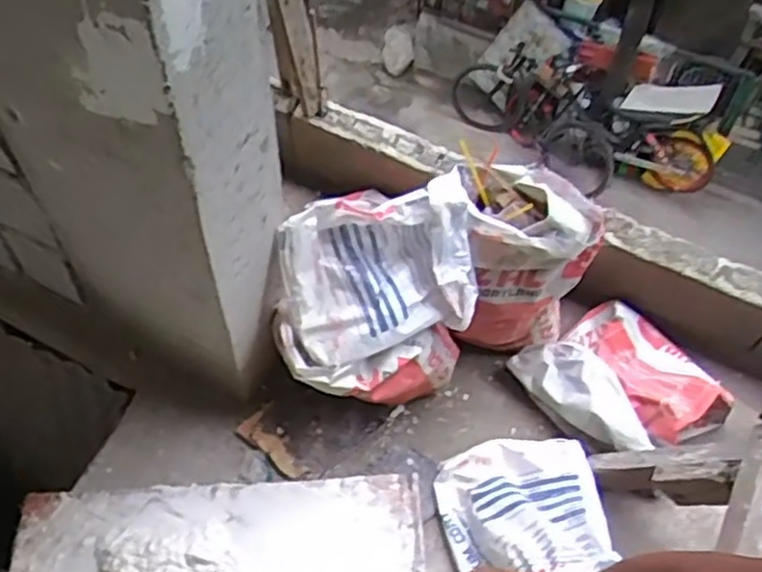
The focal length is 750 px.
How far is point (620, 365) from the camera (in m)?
1.57
